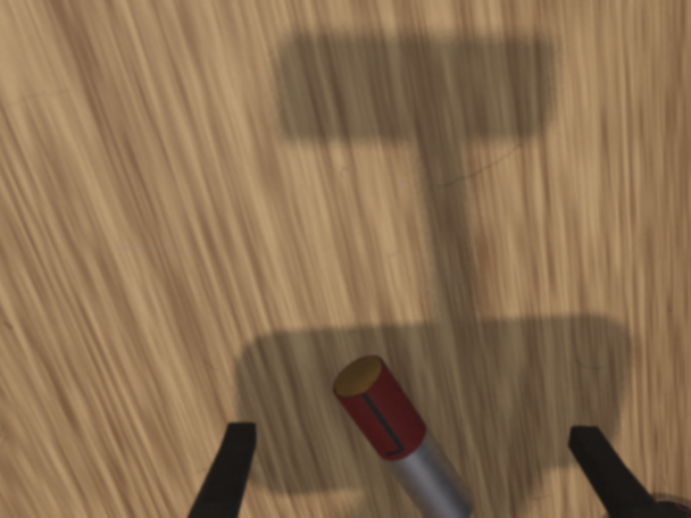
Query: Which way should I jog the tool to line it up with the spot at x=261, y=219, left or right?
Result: Left
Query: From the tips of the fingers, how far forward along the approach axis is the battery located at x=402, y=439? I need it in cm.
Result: 1.2 cm
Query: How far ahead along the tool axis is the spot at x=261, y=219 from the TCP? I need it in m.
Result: 0.020 m
